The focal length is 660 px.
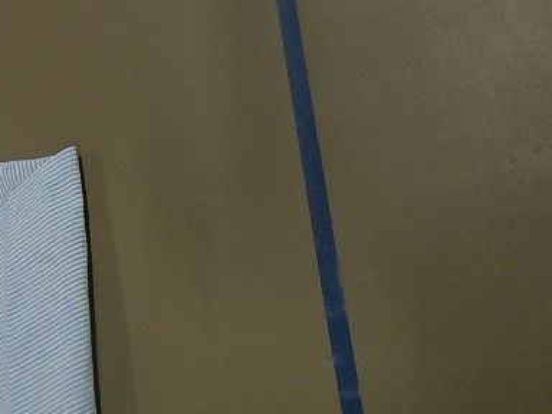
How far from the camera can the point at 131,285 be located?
0.34 m

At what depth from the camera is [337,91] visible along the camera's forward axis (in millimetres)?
332

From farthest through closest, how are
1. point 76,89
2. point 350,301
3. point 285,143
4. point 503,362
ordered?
1. point 76,89
2. point 285,143
3. point 350,301
4. point 503,362

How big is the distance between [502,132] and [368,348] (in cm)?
11.4

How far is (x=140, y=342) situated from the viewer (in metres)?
0.34

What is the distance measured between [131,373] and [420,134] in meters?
0.18

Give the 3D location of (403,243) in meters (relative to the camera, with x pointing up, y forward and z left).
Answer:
(-0.017, 0.306, -0.058)

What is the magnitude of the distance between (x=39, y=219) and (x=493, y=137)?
0.24 meters

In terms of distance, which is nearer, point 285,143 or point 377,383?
point 377,383

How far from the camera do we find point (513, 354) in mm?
281

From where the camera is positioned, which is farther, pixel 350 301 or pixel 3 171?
pixel 3 171

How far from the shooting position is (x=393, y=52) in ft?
1.07

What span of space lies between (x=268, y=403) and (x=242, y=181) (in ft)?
0.36

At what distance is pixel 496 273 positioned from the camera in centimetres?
29.0

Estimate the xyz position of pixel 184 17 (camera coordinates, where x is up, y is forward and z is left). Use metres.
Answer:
(0.103, 0.369, 0.050)

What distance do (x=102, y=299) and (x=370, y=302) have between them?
14.1 cm

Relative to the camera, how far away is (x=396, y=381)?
293 millimetres

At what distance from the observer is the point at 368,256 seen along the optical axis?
309 millimetres

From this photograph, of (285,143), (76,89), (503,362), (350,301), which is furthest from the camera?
(76,89)

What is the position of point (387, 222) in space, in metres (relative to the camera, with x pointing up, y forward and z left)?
(-0.007, 0.310, -0.052)

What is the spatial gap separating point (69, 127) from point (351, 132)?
0.531 ft

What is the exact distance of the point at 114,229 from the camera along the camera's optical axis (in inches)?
13.96

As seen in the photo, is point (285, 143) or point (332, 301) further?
point (285, 143)
